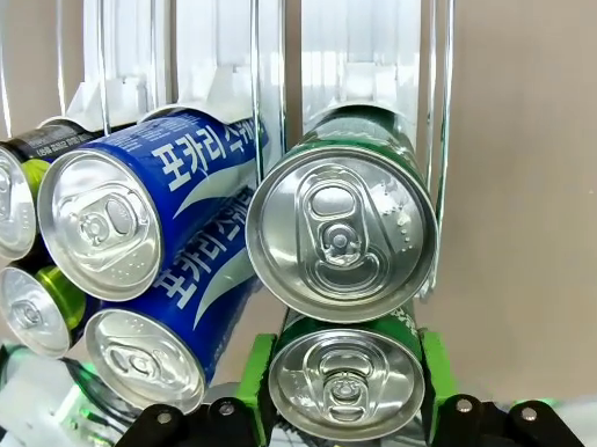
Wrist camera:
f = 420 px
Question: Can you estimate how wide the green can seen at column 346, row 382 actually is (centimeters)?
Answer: 4.4 cm

